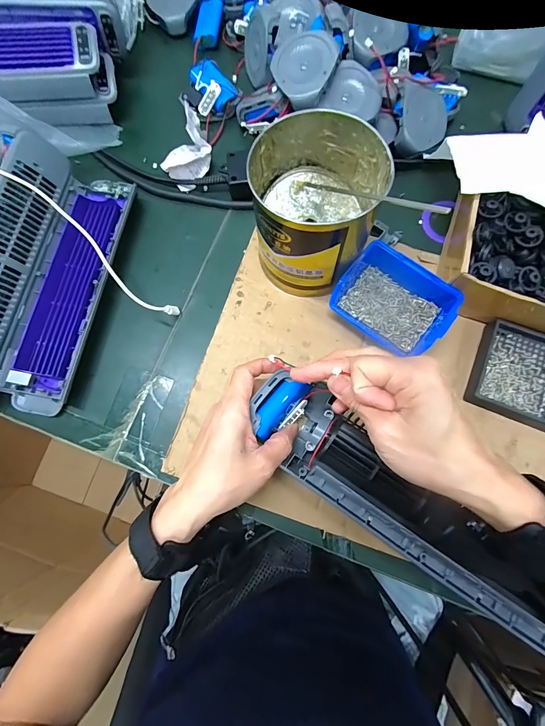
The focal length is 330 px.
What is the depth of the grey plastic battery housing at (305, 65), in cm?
39.1
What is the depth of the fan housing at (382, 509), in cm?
26.7
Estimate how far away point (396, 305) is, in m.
0.330
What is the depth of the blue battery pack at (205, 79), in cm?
44.9
